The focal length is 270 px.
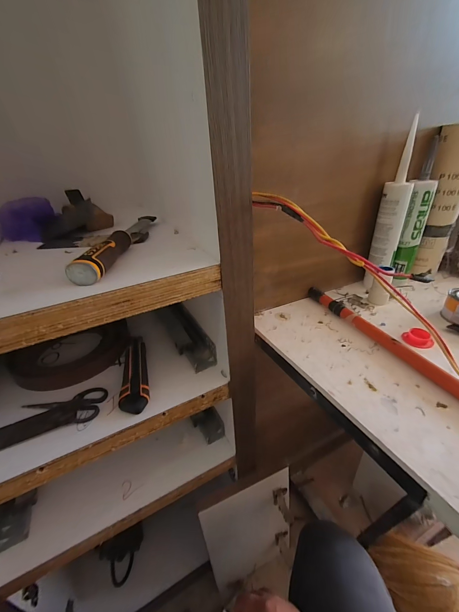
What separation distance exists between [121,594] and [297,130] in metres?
1.154

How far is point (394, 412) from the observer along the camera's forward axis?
12.76 inches

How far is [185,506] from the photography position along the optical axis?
853 millimetres

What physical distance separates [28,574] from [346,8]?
0.982 meters

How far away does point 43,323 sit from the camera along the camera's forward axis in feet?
0.925

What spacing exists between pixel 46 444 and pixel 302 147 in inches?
23.26

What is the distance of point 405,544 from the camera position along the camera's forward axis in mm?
671

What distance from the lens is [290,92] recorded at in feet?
1.262

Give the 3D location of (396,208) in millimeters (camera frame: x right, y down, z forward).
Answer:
(318, -186, 515)

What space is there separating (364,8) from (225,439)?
787 millimetres

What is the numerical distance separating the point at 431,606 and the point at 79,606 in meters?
0.813

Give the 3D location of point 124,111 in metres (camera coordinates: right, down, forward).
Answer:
(-0.244, -0.454, 0.630)

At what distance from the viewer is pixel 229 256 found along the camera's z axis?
1.158 feet

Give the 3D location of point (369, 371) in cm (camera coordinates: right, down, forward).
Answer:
(19.9, 9.3, 38.3)

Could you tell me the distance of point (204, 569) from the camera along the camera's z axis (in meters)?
0.765

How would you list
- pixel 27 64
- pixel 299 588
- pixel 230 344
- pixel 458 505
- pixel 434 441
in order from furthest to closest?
pixel 27 64 > pixel 299 588 > pixel 230 344 > pixel 434 441 > pixel 458 505

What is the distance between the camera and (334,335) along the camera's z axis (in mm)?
463

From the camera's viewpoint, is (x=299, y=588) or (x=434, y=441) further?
(x=299, y=588)

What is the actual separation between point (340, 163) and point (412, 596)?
898 millimetres

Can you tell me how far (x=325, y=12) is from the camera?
0.362 metres

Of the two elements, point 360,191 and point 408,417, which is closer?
point 408,417

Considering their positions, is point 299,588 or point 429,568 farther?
point 429,568

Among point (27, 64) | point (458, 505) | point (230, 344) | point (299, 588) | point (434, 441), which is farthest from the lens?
point (27, 64)
